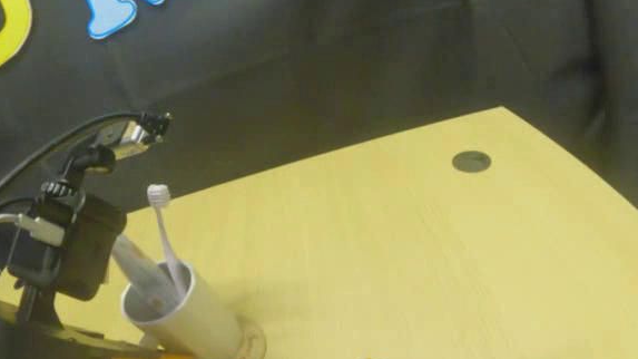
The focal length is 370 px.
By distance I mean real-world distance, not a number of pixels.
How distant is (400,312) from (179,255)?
0.327 metres

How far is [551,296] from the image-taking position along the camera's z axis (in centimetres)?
25.1

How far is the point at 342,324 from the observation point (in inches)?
11.91

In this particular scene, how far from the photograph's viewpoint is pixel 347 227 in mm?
425

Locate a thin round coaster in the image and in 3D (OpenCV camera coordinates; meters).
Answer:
(254, 342), at (-0.061, 0.176, 0.304)

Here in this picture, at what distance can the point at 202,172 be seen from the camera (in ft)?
2.218

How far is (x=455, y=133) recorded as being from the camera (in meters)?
0.549

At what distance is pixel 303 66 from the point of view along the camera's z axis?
1.856 ft

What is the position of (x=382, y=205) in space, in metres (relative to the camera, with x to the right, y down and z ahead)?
(0.080, 0.037, 0.443)

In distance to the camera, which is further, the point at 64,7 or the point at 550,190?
the point at 64,7

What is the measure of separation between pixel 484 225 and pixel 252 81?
441 millimetres

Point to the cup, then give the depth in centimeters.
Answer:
(188, 317), 24.7 centimeters

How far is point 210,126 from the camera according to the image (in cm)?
62.5

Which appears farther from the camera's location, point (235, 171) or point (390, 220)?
point (235, 171)

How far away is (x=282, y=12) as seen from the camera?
0.513m

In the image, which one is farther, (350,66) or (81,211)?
(350,66)

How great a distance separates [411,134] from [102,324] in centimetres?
57.3

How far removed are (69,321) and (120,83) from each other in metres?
0.485

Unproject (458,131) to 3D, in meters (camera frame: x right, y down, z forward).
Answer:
(0.229, -0.093, 0.553)
